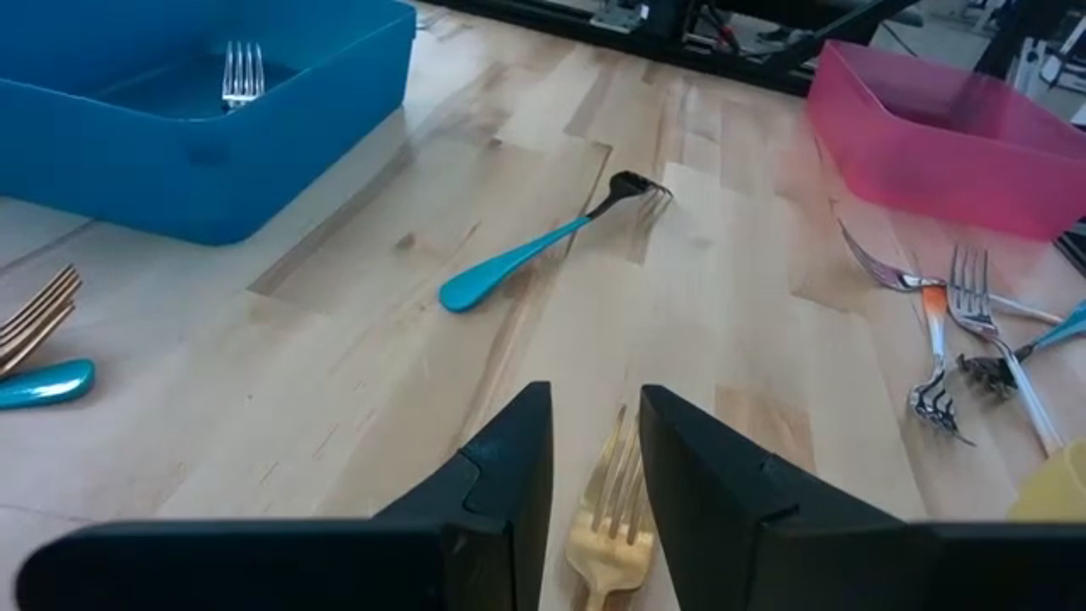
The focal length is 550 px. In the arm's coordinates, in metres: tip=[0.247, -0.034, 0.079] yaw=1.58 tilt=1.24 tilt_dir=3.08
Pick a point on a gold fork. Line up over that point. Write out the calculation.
Gold fork: pixel (613, 532)
Where the gripper would land: (522, 604)
Error right in the image ≈ 0.030 m
Error up in the image ≈ 0.023 m
Image right, in the arm's axes = (cos(yaw), sin(yaw)) = (cos(1.58), sin(1.58)) = (-0.009, 1.000)
Image up, in the arm's axes = (-sin(yaw), cos(yaw)) = (-1.000, -0.009)
Move = error right × image right + error up × image up = 0.030 × (-0.009, 1.000) + 0.023 × (-1.000, -0.009) = (-0.023, 0.030) m
Goal = tip + move = (0.247, -0.034) + (-0.023, 0.030) = (0.224, -0.004) m
Length of the move = √((-0.023)² + 0.030²) = 0.038 m
Already lined up (within 0.02 m)? 0.038 ≥ 0.02, so no
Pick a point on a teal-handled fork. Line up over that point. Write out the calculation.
Teal-handled fork: pixel (477, 280)
Where the gripper would land: (522, 604)
Error right in the image ≈ -0.029 m
Error up in the image ≈ 0.148 m
Image right, in the arm's axes = (cos(yaw), sin(yaw)) = (cos(1.58), sin(1.58)) = (-0.009, 1.000)
Image up, in the arm's axes = (-sin(yaw), cos(yaw)) = (-1.000, -0.009)
Move = error right × image right + error up × image up = -0.029 × (-0.009, 1.000) + 0.148 × (-1.000, -0.009) = (-0.148, -0.030) m
Goal = tip + move = (0.247, -0.034) + (-0.148, -0.030) = (0.099, -0.064) m
Length of the move = √((-0.148)² + (-0.030)²) = 0.151 m
Already lined up (within 0.02 m)? 0.151 ≥ 0.02, so no
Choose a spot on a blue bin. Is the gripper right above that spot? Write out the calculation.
Blue bin: pixel (126, 151)
Where the gripper would land: (522, 604)
Error right in the image ≈ -0.184 m
Error up in the image ≈ 0.151 m
Image right, in the arm's axes = (cos(yaw), sin(yaw)) = (cos(1.58), sin(1.58)) = (-0.009, 1.000)
Image up, in the arm's axes = (-sin(yaw), cos(yaw)) = (-1.000, -0.009)
Move = error right × image right + error up × image up = -0.184 × (-0.009, 1.000) + 0.151 × (-1.000, -0.009) = (-0.149, -0.185) m
Goal = tip + move = (0.247, -0.034) + (-0.149, -0.185) = (0.098, -0.219) m
Length of the move = √((-0.149)² + (-0.185)²) = 0.238 m
Lined up (within 0.02 m)? 0.238 ≥ 0.02, so no
